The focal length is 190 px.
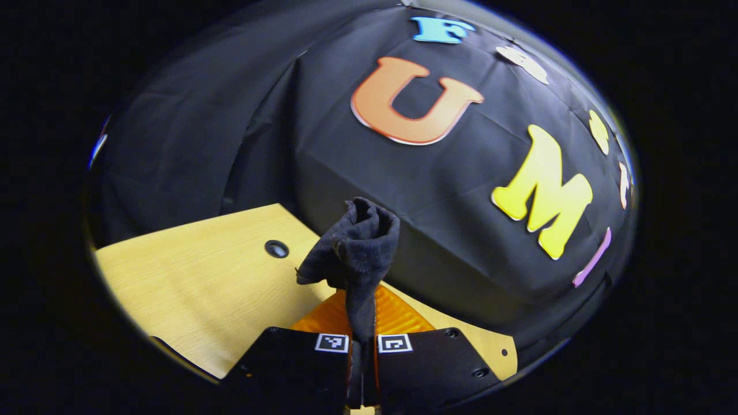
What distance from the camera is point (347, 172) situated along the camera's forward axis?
42.5cm

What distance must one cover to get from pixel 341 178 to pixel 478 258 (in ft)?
1.320

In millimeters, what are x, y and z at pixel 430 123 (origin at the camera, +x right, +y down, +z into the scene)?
(148, -233, 367)

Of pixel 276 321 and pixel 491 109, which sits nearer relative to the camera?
pixel 276 321

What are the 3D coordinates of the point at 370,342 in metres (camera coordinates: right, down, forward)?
(0.001, 0.071, 0.067)

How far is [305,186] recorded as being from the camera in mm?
465

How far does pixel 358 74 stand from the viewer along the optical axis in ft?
1.241

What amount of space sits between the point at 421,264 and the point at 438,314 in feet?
0.623

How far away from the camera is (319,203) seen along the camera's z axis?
1.516 ft

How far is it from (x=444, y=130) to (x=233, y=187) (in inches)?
27.70

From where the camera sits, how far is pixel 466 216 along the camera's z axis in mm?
371

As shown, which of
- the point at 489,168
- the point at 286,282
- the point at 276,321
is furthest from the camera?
the point at 489,168

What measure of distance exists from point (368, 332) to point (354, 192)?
1.224ft

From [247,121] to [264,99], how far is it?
0.099 m

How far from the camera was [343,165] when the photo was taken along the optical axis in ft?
1.399

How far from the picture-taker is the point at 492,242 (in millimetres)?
359

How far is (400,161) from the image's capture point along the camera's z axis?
39.8cm

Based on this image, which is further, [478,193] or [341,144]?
[341,144]

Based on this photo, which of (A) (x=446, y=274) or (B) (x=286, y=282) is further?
(A) (x=446, y=274)

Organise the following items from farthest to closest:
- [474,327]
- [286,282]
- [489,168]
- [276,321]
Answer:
[474,327]
[489,168]
[286,282]
[276,321]

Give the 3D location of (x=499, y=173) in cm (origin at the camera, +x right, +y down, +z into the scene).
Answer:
(30.5, -9.9, 34.0)

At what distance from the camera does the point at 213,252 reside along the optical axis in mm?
226

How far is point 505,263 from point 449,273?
0.519 feet
